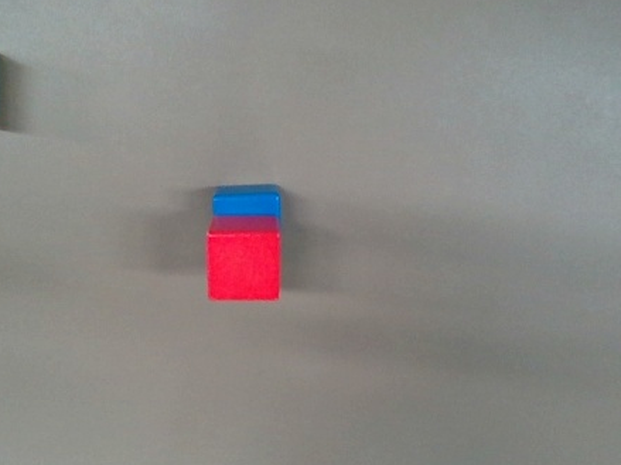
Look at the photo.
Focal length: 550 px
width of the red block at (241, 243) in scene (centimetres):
5
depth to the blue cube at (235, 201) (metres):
0.40
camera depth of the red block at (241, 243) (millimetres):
360
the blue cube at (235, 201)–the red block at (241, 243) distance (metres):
0.05
